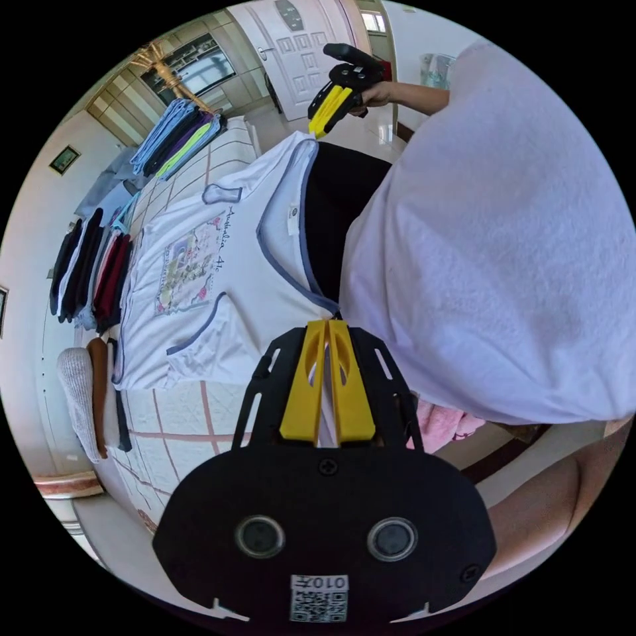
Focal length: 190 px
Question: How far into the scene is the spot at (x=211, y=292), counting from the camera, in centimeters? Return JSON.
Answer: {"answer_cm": 33.0}

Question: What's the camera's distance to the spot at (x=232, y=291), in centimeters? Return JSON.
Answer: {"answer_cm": 32.4}

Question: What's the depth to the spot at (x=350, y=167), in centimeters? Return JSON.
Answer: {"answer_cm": 33.8}

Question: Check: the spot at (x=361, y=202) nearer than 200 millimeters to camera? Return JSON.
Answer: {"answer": false}

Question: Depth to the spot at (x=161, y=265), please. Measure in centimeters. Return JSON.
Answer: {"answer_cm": 39.4}

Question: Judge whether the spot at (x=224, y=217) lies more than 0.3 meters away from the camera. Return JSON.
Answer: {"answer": true}

